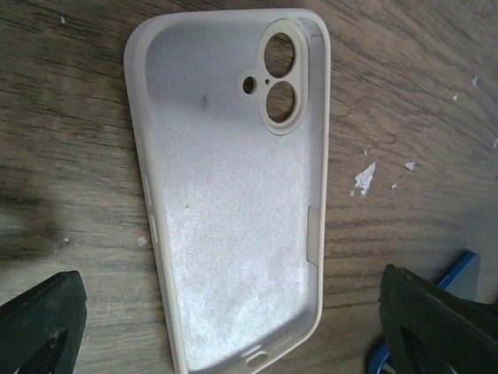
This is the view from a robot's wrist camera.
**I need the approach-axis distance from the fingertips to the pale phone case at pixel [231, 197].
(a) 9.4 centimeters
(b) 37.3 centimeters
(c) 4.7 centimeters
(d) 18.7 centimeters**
c

